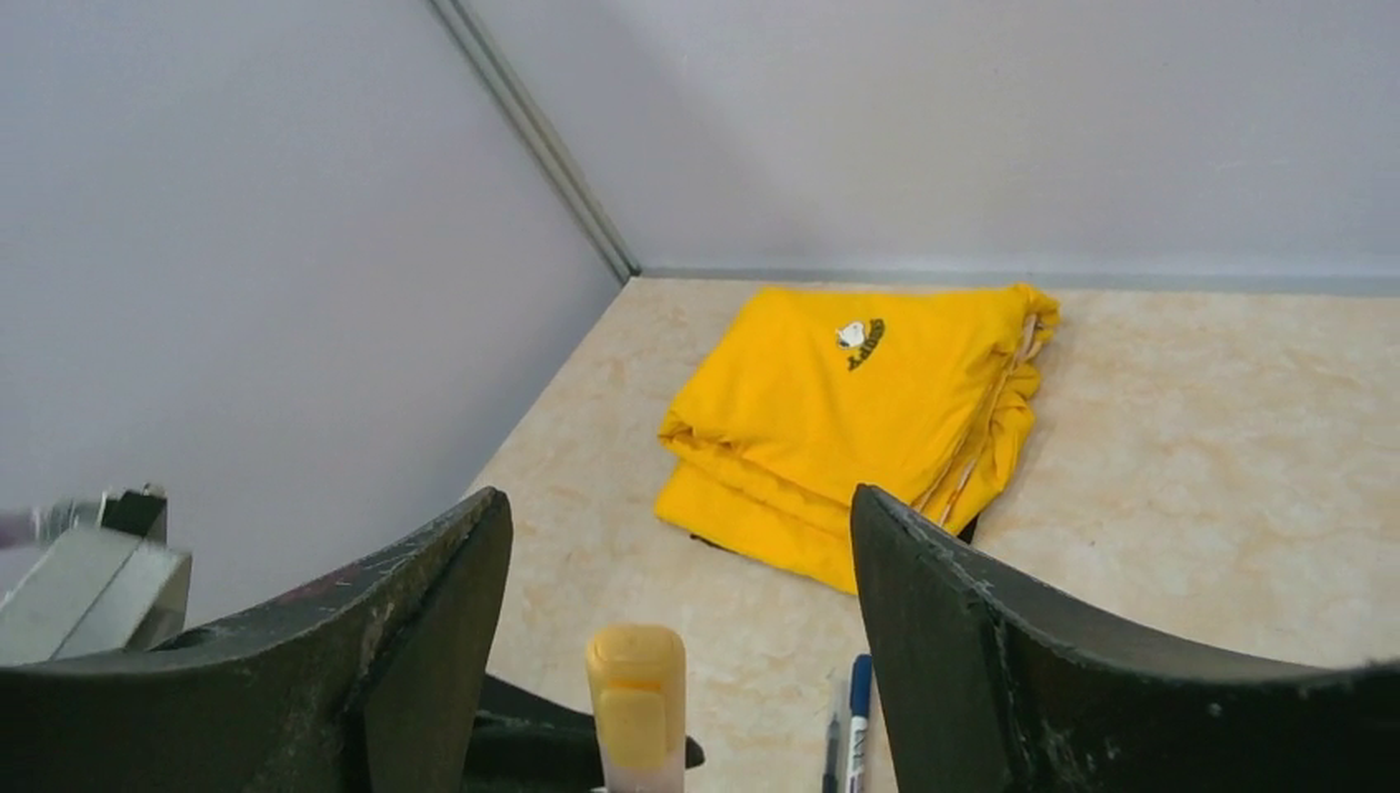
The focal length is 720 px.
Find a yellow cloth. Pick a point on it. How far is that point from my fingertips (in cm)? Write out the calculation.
Where the fingertips would meet: at (681, 500), depth: about 14.9 cm
Yellow cloth: at (857, 387), depth: about 58.9 cm
Forward = object depth - fingertip depth = 58.9 - 14.9 = 44.0 cm
Right of the fingertips: about 13.3 cm
Down from the fingertips: about -3.2 cm
Straight-line distance = sqrt(forward^2 + right^2 + down^2) = sqrt(44.0^2 + 13.3^2 + (-3.2)^2) = 46.1 cm
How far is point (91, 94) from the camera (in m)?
0.583
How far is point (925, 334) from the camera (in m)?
0.592
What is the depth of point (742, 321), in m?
0.688
